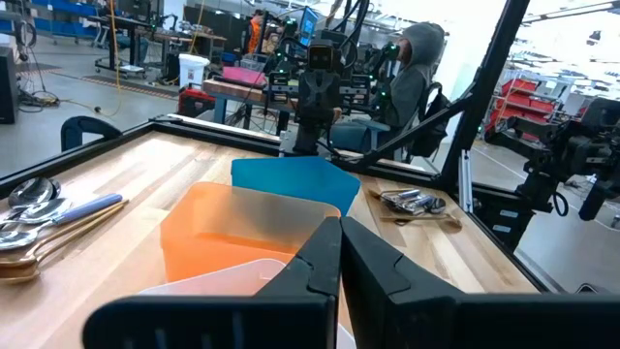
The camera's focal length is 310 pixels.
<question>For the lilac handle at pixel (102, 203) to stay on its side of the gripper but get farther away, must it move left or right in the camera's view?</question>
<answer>Left.</answer>
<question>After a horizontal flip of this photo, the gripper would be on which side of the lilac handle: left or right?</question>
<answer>Left.</answer>
